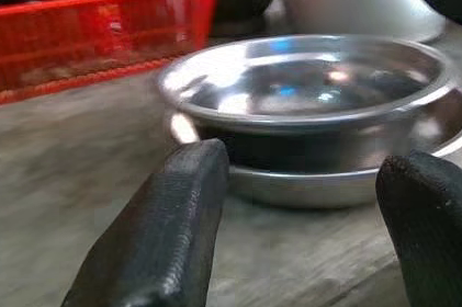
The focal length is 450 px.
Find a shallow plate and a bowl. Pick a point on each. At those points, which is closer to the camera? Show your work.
Shallow plate: pixel (449, 123), depth ≈ 22.8 cm
Bowl: pixel (310, 103), depth ≈ 27.8 cm
Compare the depths: 22.8 < 27.8
Closer: shallow plate
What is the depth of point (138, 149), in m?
0.28
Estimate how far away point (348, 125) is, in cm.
16.8
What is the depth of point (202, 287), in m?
0.07
